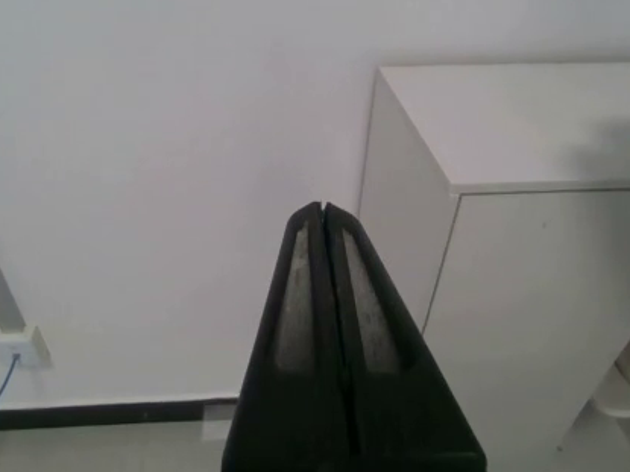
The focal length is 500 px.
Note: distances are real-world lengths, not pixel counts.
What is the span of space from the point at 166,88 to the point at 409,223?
27.9 centimetres

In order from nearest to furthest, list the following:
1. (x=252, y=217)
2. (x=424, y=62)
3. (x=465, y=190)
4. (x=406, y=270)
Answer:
(x=465, y=190), (x=406, y=270), (x=424, y=62), (x=252, y=217)

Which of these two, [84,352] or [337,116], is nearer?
[337,116]

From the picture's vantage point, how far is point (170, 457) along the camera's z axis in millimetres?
813

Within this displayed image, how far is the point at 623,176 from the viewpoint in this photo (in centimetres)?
34.8

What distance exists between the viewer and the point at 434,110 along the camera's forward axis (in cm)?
42.7

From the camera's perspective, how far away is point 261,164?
57.2 cm

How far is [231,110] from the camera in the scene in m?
0.527

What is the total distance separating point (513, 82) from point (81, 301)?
586mm

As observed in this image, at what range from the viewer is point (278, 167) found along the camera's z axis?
0.577 meters

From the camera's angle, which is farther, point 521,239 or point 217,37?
point 217,37

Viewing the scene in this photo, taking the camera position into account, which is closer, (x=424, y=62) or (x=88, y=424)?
(x=424, y=62)

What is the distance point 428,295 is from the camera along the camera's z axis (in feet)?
1.287

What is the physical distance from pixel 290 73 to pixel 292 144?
3.16 inches

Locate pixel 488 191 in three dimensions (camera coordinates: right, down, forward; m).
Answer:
(0.113, -0.029, 0.338)

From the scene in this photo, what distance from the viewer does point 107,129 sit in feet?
1.706

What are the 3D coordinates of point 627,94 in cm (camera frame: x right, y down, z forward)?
(28.1, -12.7, 46.9)

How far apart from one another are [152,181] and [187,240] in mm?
93

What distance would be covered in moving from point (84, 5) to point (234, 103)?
165mm

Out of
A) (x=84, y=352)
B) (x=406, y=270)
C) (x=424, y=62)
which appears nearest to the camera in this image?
(x=406, y=270)

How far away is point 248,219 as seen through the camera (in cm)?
61.5

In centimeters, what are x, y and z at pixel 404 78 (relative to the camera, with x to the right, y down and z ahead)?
(8.5, -15.1, 48.8)

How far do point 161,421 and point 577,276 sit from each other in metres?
0.704
